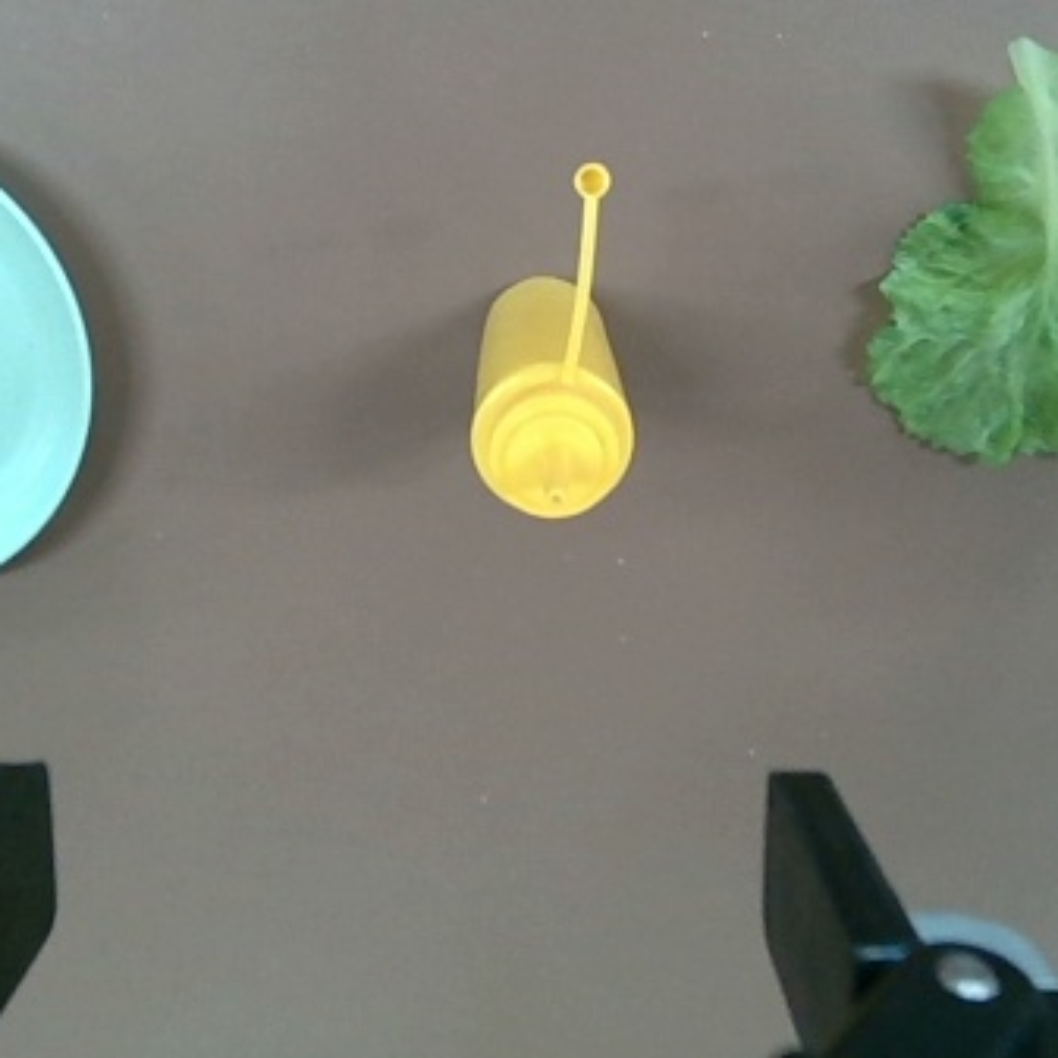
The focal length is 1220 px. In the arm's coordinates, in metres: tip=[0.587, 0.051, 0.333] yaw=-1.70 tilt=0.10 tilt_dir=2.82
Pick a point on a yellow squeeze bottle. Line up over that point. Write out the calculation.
Yellow squeeze bottle: at (550, 422)
Going straight down, the gripper lands at: (471, 395)
Gap right in the image ≈ 0.023 m
Gap up in the image ≈ 0.002 m
Image right, in the arm's axes = (cos(yaw), sin(yaw)) = (cos(-1.70), sin(-1.70)) = (-0.129, -0.992)
Image up, in the arm's axes = (-sin(yaw), cos(yaw)) = (0.992, -0.129)
Move = gap right × image right + gap up × image up = 0.023 × (-0.129, -0.992) + 0.002 × (0.992, -0.129) = (-0.001, -0.023) m
Goal = tip + move = (0.587, 0.051) + (-0.001, -0.023) = (0.586, 0.028) m
Length of the move = √((-0.001)² + (-0.023)²) = 0.023 m
Lined up already (within 0.02 m)? 0.023 ≥ 0.02, so no
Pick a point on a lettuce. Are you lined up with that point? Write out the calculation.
Lettuce: at (1018, 290)
Going straight down, the gripper lands at: (471, 395)
Gap right in the image ≈ 0.208 m
Gap up in the image ≈ 0.016 m
Image right, in the arm's axes = (cos(yaw), sin(yaw)) = (cos(-1.70), sin(-1.70)) = (-0.129, -0.992)
Image up, in the arm's axes = (-sin(yaw), cos(yaw)) = (0.992, -0.129)
Move = gap right × image right + gap up × image up = 0.208 × (-0.129, -0.992) + 0.016 × (0.992, -0.129) = (-0.011, -0.208) m
Goal = tip + move = (0.587, 0.051) + (-0.011, -0.208) = (0.576, -0.157) m
Length of the move = √((-0.011)² + (-0.208)²) = 0.208 m
Lined up (within 0.02 m)? 0.208 ≥ 0.02, so no
